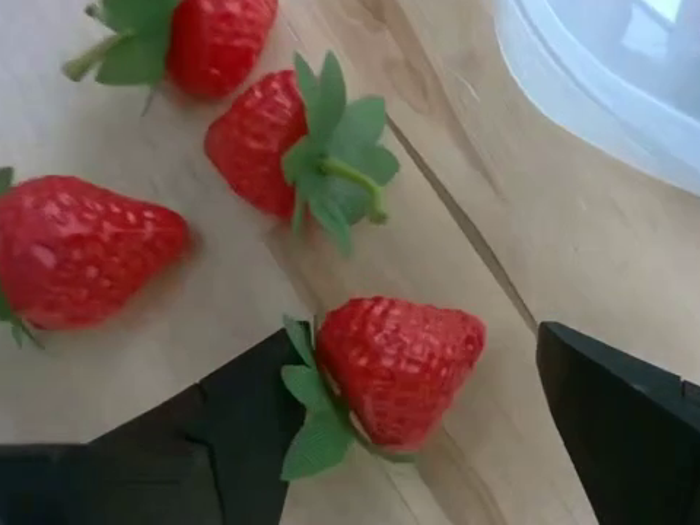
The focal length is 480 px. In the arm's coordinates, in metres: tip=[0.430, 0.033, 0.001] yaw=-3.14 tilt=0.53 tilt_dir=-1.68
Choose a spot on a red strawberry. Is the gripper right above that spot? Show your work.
Red strawberry: pixel (400, 349)
Where the gripper would land: (439, 342)
Gap right in the image ~ -0.011 m
Gap up in the image ~ -0.001 m
Image right, in the arm's axes = (cos(yaw), sin(yaw)) = (cos(-3.14), sin(-3.14)) = (-1.000, -0.002)
Image up, in the arm's axes = (-sin(yaw), cos(yaw)) = (0.002, -1.000)
Move = gap right * image right + gap up * image up = -0.011 * (-1.000, -0.002) + (-0.001) * (0.002, -1.000) = (0.011, 0.001) m
New position = tip + move = (0.430, 0.033) + (0.011, 0.001) = (0.441, 0.034) m
Length of the move = sqrt(0.011**2 + 0.001**2) = 0.011 m
Lined up (within 0.02 m)? 0.011 < 0.02, so yes
